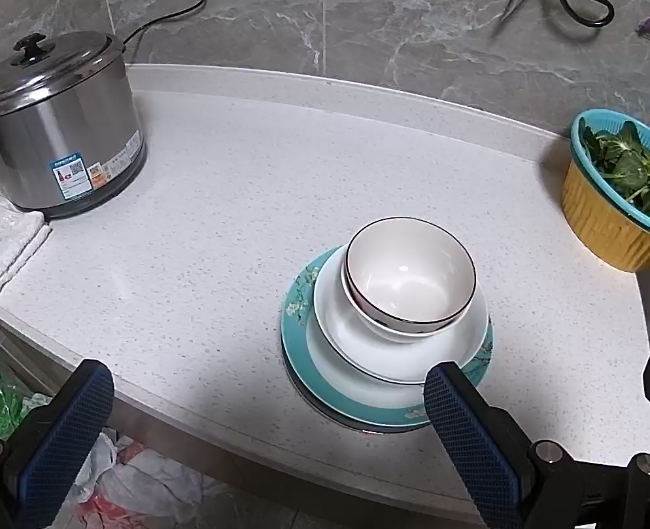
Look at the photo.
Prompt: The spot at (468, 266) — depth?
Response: about 37.8 cm

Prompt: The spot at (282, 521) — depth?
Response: about 105.9 cm

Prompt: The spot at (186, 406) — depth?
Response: about 38.1 cm

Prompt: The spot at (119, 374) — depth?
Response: about 39.4 cm

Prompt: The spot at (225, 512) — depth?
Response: about 105.9 cm

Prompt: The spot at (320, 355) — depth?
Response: about 38.5 cm

